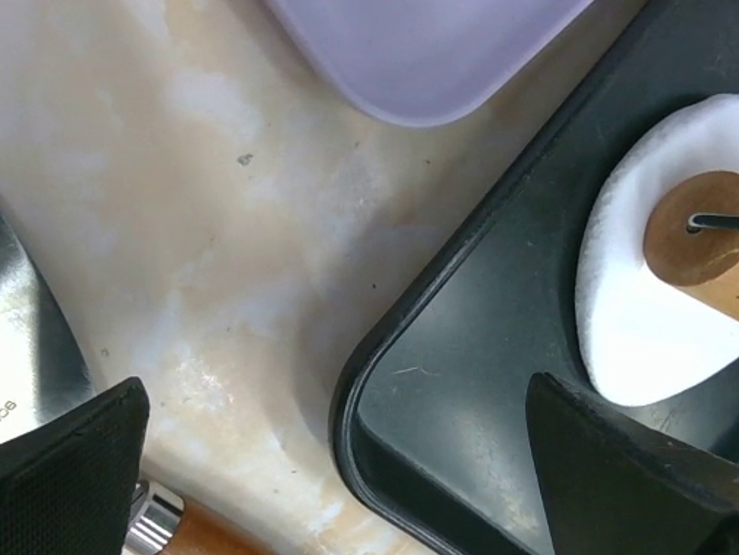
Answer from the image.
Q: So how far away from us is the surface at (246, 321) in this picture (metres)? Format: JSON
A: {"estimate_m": 0.181}
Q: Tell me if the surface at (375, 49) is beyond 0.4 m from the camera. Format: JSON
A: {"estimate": false}
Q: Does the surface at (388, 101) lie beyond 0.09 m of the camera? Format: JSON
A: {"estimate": true}
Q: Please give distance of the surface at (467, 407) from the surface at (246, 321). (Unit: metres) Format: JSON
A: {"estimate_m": 0.090}
